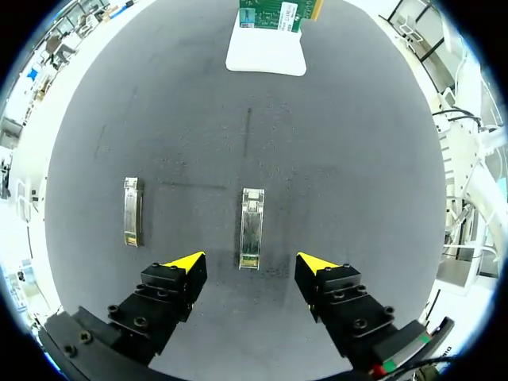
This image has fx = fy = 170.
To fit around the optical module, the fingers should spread 1.5 cm.
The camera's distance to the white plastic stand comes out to 12.9 cm.
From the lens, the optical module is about 11.5 cm away.
